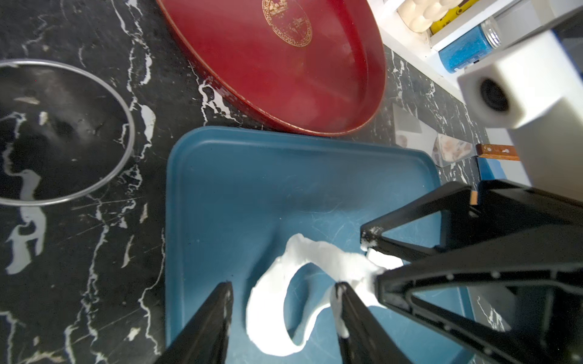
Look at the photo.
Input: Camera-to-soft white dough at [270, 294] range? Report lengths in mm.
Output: 160 mm
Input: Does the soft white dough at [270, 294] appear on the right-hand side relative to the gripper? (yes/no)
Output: no
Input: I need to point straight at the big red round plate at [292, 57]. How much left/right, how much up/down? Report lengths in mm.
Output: right: 9 mm; up: 98 mm
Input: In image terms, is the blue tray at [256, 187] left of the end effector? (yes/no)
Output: yes
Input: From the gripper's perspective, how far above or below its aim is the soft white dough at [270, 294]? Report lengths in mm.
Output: down: 62 mm
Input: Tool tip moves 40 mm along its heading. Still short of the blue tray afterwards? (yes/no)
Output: yes
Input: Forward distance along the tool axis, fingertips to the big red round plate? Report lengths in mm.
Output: 212 mm
